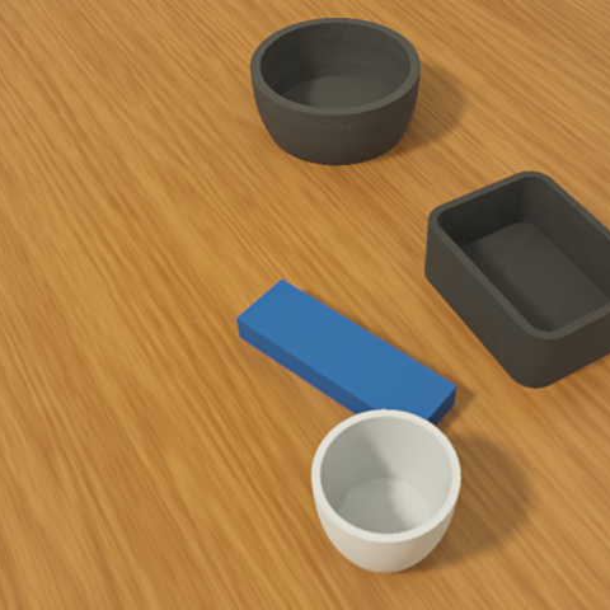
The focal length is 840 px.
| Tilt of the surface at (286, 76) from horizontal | 78 deg |
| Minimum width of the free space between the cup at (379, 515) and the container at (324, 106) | 0.17 meters |
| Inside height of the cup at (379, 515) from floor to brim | 0.03 meters |
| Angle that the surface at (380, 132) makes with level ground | 84 deg |
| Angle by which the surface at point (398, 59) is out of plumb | 2 deg |
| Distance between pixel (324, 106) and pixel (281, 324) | 0.16 meters |
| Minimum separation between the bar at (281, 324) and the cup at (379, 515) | 0.01 meters |
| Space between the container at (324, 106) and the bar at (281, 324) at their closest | 0.09 meters |
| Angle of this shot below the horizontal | 49 deg |
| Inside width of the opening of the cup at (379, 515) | 0.04 meters |
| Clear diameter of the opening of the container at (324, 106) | 0.08 meters |
